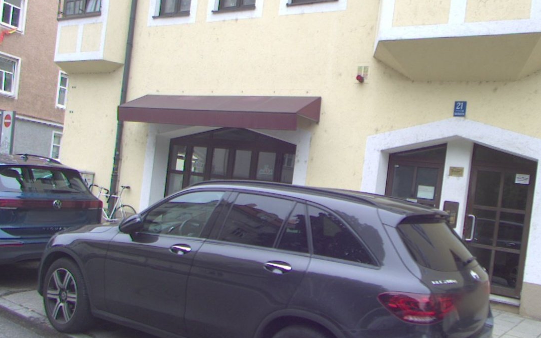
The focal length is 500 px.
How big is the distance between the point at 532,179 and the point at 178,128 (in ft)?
25.1

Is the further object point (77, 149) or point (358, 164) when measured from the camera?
point (77, 149)

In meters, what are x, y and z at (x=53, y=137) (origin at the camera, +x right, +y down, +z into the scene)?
(-12.70, -1.72, 31.09)

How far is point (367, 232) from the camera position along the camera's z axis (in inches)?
128

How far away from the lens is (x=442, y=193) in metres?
8.33

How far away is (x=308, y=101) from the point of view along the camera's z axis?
31.2ft

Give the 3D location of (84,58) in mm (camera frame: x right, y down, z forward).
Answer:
(-4657, -2657, 13401)

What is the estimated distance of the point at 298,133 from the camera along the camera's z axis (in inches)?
390

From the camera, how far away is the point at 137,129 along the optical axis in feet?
41.3

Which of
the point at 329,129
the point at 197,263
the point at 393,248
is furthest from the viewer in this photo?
the point at 329,129

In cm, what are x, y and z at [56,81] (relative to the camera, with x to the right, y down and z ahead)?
(-1241, -486, 3109)

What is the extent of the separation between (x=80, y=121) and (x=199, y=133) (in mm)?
3922

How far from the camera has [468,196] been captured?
26.9 ft

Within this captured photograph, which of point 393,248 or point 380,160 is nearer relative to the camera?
point 393,248

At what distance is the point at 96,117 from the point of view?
44.5 feet

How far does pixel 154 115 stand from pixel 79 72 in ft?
13.6

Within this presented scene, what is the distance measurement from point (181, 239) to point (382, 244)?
166cm

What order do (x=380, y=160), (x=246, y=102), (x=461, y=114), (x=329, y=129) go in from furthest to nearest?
(x=246, y=102)
(x=329, y=129)
(x=380, y=160)
(x=461, y=114)

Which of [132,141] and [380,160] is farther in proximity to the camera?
[132,141]

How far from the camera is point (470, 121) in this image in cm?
795

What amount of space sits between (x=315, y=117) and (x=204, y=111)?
2297 mm

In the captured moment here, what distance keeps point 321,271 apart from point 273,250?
0.48 meters

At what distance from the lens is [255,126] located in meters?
9.56
